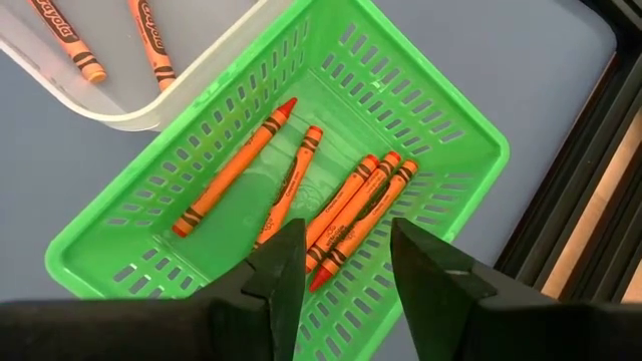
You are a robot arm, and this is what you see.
In camera coordinates, the green bin near (300, 150) has a depth of 17.6 cm.
From the look of it, the surface at (469, 32) is 21.0 cm from the camera.
From the look of it, the surface at (411, 37) is 20.0 cm from the camera.
Of the surface at (438, 259) and the surface at (87, 135), the one sitting further away is the surface at (87, 135).
The surface at (621, 270) appears at a camera distance of 21.4 cm.
The camera's distance to the surface at (312, 197) comes out to 18.1 cm.
The range from the camera to the surface at (340, 56) is 16.5 cm.
